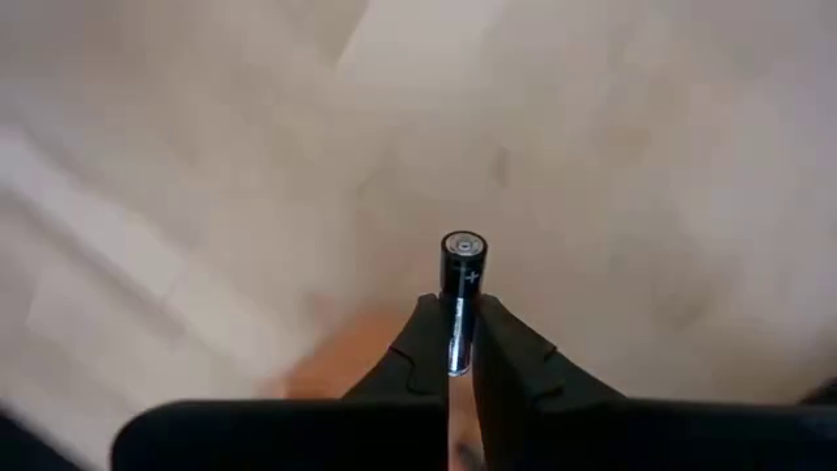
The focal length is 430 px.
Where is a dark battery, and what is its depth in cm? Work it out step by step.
Position in the image: (461, 267)
Endpoints: (464, 230), (464, 373)
Apparent size = 373 - 230 = 143 px
Real size ~ 3.3 cm
Depth = focal length * real size / apparent size = 430 * 3.3 / 143 = 9.9 cm
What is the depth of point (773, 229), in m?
0.184
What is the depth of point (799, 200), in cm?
17.9
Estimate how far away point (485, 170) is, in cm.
20.1
